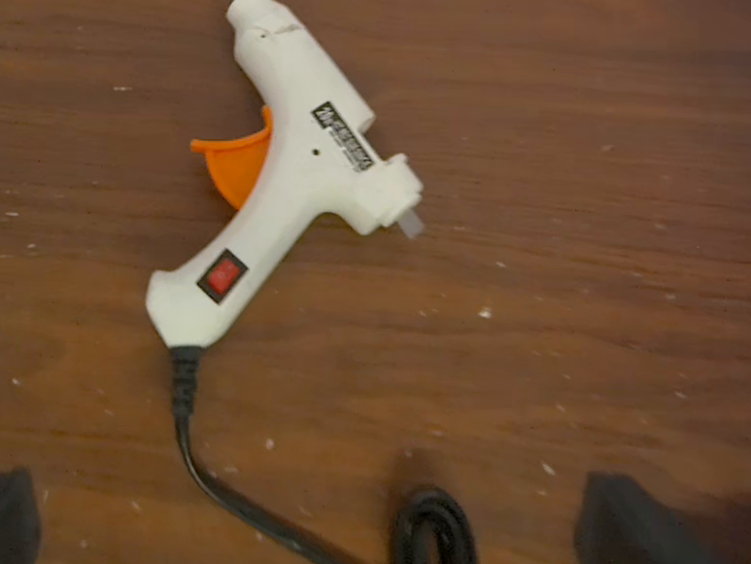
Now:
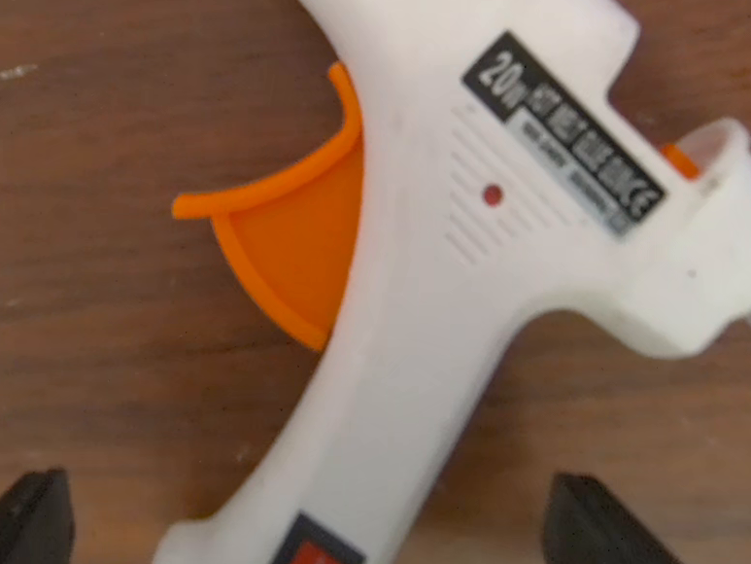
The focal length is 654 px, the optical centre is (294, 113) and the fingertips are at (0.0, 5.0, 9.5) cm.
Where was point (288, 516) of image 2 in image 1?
[220, 251]
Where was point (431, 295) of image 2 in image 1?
[289, 184]
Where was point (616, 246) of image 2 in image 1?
[355, 176]
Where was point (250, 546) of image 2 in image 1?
[200, 258]
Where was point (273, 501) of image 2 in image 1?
[213, 249]
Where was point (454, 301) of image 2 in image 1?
[297, 187]
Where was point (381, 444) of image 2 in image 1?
[260, 229]
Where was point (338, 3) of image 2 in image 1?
[271, 80]
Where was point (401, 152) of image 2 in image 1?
[286, 131]
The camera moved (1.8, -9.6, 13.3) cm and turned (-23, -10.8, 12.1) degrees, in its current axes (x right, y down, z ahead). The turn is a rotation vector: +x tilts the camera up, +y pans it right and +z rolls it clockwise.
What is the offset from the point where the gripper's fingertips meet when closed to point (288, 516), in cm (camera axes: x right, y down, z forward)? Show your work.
In image 1: (220, 251)
Lens distortion: small
With the camera's turn undone = (220, 251) rotated by (23, 10.8, -12.1) degrees = (347, -15)
Parallax in y = -15 - 516 = -531 px
Pixels from centre = -15 - 113 = -128 px
Depth = (focal length · move down - pixels from centre · move ahead) / parallax = (654 · (-9.6) - (-128) · 13.3) / (-531) = (-6278.4 - (-1702.4)) / (-531) = -4576 / (-531) = 8.6 cm
Right of the camera ≈ -0.1 cm
Down from the camera ≈ 5.0 cm
From the fingertips = (right, down, depth) - fingertips = (-0.1, 5.0, 8.6) - (0.0, 5.0, 9.5) = (-0.1, 0.0, -0.9) cm
Between the fingers? yes
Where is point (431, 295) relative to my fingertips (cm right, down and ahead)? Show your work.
In image 1: (289, 184)
Lens distortion: small
With the camera's turn undone = (289, 184) rotated by (23, 10.8, -12.1) degrees = (403, -99)
Parallax in y = -99 - 295 = -394 px
Pixels from centre = -99 - 113 = -212 px
Depth = (focal length · move down - pixels from centre · move ahead) / parallax = (654 · (-9.6) - (-212) · 13.3) / (-394) = (-6278.4 - (-2819.6)) / (-394) = -3458.8 / (-394) = 8.8 cm
Right of the camera = (x - centre x) · depth / focal length = (431 - 294) · 8.8 / 654 = 1.8 cm
Down from the camera = (y - centre y) · depth / focal length = (295 - 113) · 8.8 / 654 = 2.4 cm
From the fingertips = (right, down, depth) - fingertips = (1.8, 2.4, 8.8) - (0.0, 5.0, 9.5) = (1.8, -2.6, -0.7) cm
Between the fingers? no
